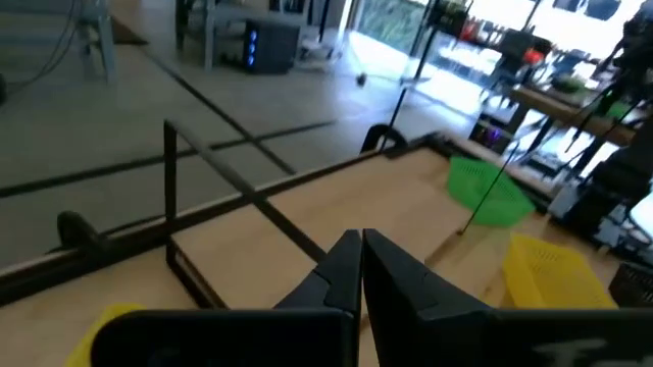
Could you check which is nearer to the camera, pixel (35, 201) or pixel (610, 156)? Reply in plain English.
Closer: pixel (610, 156)
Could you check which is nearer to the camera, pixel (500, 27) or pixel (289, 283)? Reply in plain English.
Closer: pixel (289, 283)
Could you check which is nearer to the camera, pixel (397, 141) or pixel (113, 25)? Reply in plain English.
Closer: pixel (397, 141)
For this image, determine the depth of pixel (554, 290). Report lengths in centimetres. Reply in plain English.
Pixel (554, 290) sits about 50.3 centimeters away.
